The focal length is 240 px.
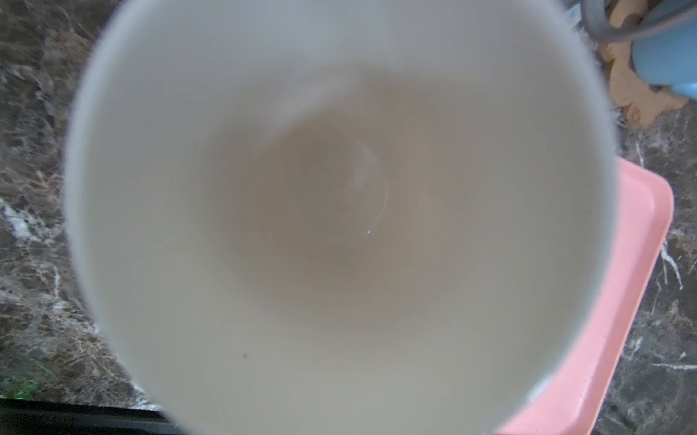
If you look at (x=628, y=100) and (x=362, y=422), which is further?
(x=628, y=100)

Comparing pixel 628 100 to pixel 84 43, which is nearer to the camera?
pixel 84 43

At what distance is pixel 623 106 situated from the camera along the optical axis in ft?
0.718

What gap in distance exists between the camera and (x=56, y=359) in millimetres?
161

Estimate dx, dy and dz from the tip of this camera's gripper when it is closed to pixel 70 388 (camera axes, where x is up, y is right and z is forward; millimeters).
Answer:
(-58, -186, 71)

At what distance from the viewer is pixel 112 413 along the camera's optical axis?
172 millimetres

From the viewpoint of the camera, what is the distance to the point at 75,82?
14.4 cm

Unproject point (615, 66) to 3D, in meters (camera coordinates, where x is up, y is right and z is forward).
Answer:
(0.122, 0.232, 0.209)

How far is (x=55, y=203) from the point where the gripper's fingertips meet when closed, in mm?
196

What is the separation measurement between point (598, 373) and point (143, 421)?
0.413 meters

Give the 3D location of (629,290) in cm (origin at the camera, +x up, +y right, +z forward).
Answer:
(-6.8, 28.4, 24.3)

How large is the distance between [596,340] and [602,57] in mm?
253

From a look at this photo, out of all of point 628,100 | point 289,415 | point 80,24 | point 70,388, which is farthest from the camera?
point 628,100

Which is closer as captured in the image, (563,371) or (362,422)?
(362,422)

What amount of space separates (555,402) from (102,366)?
39.9cm

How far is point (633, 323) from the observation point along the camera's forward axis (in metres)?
0.260

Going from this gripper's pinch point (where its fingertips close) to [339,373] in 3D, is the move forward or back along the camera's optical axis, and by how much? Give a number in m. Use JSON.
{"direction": "back", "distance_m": 0.037}

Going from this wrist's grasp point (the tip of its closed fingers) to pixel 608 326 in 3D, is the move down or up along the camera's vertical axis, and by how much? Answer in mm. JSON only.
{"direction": "down", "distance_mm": 53}

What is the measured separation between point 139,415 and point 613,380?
45.4cm

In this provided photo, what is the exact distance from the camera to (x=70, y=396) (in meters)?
0.166

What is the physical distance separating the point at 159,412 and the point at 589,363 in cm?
39.4

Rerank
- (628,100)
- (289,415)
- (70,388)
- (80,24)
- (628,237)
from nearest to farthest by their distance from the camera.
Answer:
(289,415), (80,24), (70,388), (628,100), (628,237)

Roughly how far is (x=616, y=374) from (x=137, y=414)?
457 millimetres

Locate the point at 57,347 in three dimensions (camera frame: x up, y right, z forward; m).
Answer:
(-0.080, -0.190, 0.160)

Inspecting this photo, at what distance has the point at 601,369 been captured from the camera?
0.249 m

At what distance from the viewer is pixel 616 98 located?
0.703 feet

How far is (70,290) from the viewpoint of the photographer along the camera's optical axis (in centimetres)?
15.7
